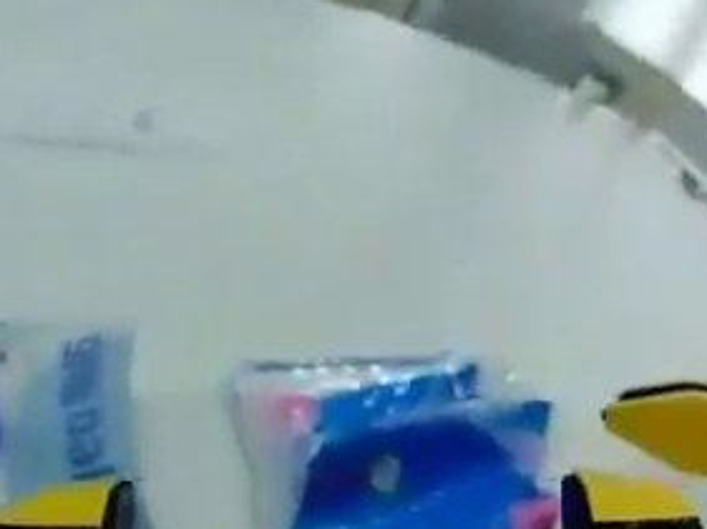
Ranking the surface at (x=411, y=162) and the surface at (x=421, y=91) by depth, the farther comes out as the surface at (x=421, y=91).
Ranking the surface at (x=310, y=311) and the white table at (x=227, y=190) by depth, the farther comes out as the white table at (x=227, y=190).
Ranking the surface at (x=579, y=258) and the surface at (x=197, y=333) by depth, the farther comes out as the surface at (x=579, y=258).
